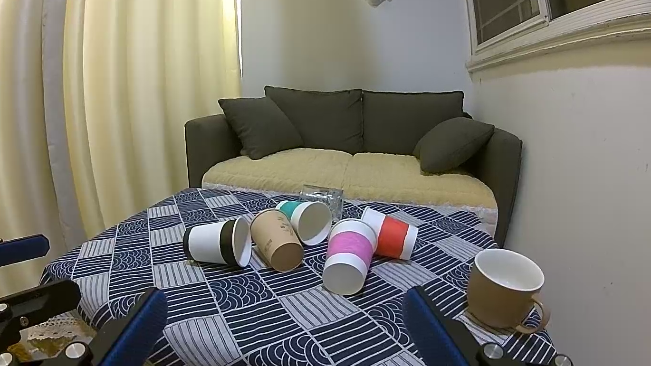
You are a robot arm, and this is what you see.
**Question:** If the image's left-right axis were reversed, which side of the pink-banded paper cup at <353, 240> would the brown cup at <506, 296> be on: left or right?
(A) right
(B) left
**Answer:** (B)

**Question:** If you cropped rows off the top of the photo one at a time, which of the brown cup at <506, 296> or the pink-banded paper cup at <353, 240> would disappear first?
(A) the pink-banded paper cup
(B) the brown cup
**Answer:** (A)

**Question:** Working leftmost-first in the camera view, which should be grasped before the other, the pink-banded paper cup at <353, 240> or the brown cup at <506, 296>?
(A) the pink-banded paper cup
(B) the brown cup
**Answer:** (A)

